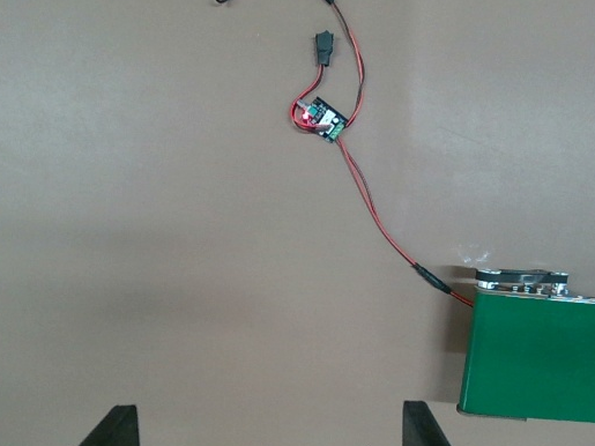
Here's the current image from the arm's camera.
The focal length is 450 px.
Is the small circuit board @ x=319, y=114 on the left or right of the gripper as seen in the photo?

Should be right.

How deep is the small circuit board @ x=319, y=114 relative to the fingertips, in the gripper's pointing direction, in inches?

About 15.7 inches along the axis.

